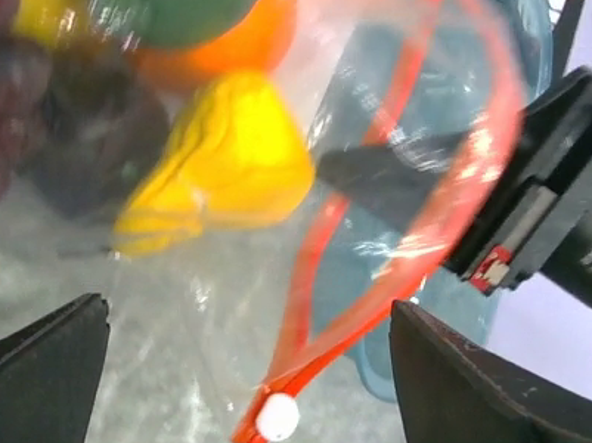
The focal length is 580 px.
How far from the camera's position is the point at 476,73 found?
0.593ft

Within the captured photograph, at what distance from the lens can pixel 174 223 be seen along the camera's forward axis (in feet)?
0.720

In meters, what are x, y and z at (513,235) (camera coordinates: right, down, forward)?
(0.088, 0.006, 0.238)

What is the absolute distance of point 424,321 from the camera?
126 mm

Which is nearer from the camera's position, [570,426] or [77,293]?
[570,426]

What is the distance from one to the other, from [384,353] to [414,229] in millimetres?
247

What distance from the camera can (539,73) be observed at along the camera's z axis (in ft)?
1.849

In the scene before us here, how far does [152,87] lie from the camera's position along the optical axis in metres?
0.215

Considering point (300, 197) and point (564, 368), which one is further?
point (564, 368)

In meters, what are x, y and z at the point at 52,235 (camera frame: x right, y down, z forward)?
(-0.121, 0.007, 0.282)

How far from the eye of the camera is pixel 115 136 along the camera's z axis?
0.213m

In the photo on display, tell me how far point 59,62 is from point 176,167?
53mm

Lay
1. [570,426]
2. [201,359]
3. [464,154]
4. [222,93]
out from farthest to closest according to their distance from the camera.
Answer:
1. [201,359]
2. [222,93]
3. [464,154]
4. [570,426]

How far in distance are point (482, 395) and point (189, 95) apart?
0.171 metres

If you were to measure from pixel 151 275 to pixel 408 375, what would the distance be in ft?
0.763

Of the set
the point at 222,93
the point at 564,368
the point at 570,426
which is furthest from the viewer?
the point at 564,368

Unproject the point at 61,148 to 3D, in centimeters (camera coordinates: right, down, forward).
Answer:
(-8.5, -2.7, 20.7)

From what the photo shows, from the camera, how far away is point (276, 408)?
191 mm

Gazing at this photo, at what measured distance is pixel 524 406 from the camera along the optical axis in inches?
3.24

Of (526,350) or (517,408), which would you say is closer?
(517,408)

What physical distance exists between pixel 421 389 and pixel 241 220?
13.2cm

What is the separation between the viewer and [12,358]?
0.311 feet

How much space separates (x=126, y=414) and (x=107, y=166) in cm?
18.2
